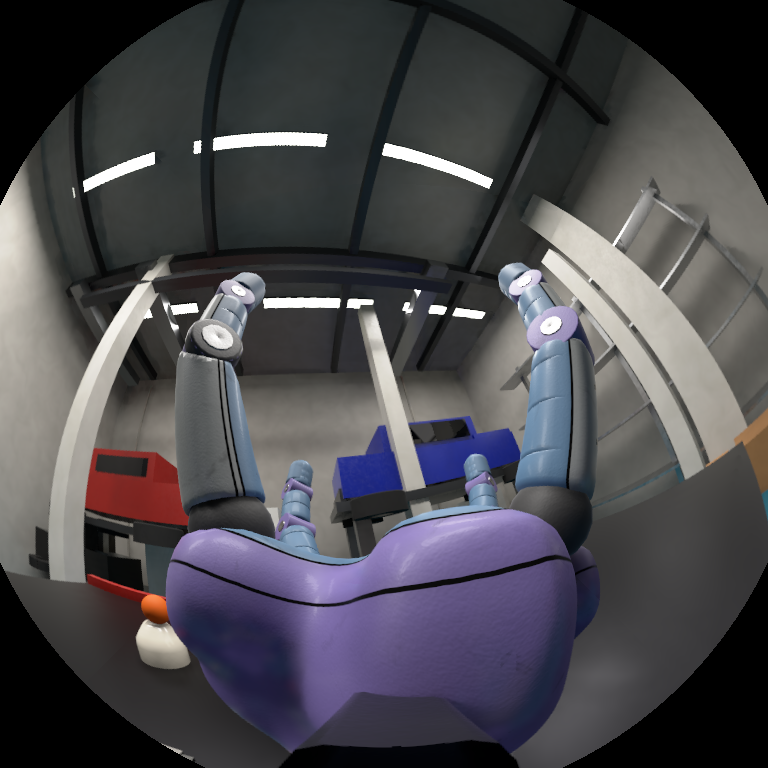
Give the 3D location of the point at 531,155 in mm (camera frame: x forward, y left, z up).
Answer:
(2099, -2059, 3190)

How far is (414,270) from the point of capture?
3553 mm

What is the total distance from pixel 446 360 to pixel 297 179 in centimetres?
508.3

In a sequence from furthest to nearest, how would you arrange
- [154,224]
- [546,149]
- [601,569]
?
1. [546,149]
2. [154,224]
3. [601,569]

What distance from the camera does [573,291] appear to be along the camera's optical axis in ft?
5.948

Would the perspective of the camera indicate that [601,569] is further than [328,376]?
No

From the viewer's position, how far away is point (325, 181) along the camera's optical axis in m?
2.439

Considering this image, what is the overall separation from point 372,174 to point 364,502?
351.1 centimetres

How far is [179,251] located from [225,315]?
13.855ft

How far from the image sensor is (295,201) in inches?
100.96

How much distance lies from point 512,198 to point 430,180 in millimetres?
1440

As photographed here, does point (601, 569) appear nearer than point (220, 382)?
No

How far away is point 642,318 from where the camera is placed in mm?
1681

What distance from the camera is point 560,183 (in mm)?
2613

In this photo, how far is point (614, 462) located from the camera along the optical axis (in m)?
2.535

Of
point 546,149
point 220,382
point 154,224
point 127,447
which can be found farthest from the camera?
point 127,447

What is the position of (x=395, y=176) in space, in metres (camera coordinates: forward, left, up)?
(2.549, -0.149, 2.697)

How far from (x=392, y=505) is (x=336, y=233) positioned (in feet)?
11.196

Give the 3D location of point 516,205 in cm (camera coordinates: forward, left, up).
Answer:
(303.1, -214.6, 289.1)

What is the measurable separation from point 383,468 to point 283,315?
3.060 m

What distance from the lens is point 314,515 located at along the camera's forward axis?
3.793 m

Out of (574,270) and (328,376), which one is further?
(328,376)

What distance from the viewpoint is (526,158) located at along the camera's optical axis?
2.151 meters
